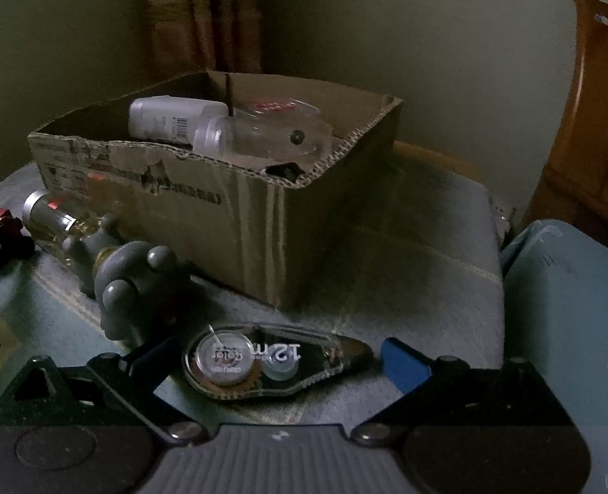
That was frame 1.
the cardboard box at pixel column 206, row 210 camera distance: 14.0 centimetres.
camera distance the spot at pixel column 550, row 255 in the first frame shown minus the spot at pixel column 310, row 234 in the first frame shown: 24.6 centimetres.
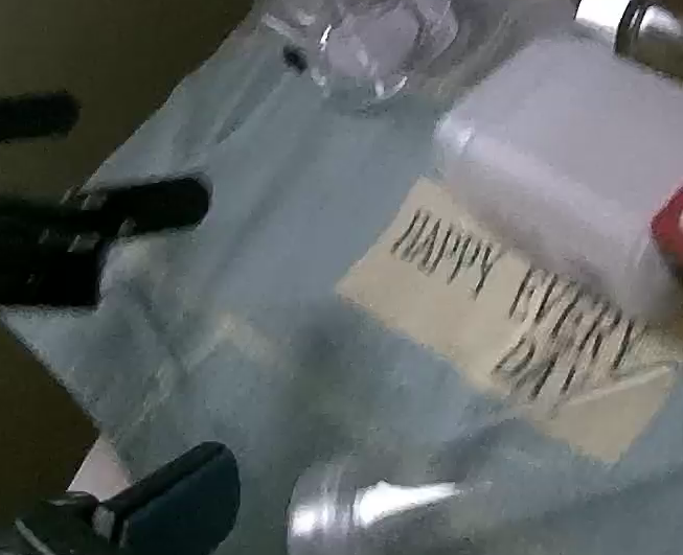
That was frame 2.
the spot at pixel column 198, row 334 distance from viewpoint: 28.5 centimetres.
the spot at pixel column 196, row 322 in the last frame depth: 28.9 centimetres.
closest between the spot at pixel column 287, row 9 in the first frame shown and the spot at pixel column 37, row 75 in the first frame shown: The spot at pixel column 37, row 75 in the first frame shown.
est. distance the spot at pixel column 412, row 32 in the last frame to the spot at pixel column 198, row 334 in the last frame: 15.9 centimetres.
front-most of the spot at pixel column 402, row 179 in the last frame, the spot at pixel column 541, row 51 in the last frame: The spot at pixel column 541, row 51 in the last frame.
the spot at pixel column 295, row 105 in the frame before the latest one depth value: 28.5 centimetres.
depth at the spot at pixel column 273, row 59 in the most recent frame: 37.4 centimetres.
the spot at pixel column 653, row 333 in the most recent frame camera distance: 20.1 centimetres.
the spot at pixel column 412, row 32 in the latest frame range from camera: 33.0 centimetres.
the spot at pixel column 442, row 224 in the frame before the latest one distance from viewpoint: 24.5 centimetres.
